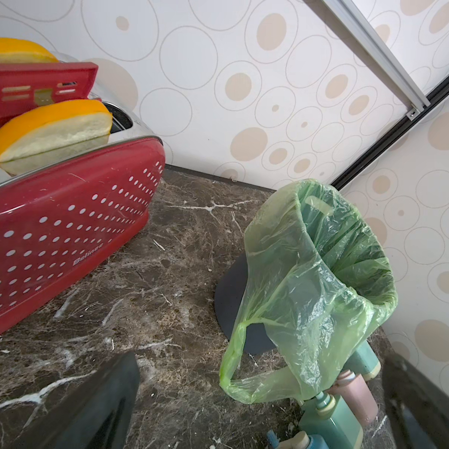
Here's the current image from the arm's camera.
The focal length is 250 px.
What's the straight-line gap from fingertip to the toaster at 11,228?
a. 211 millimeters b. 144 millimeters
a

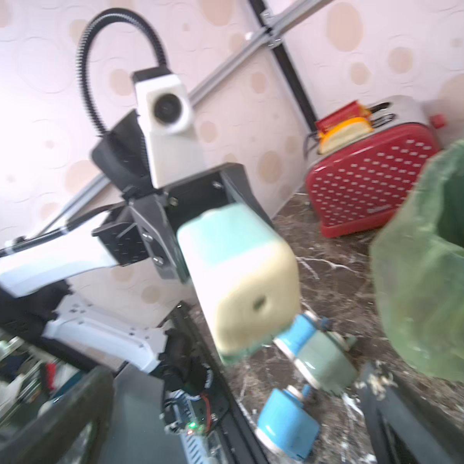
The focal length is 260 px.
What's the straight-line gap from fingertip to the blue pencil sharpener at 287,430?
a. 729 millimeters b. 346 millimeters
b

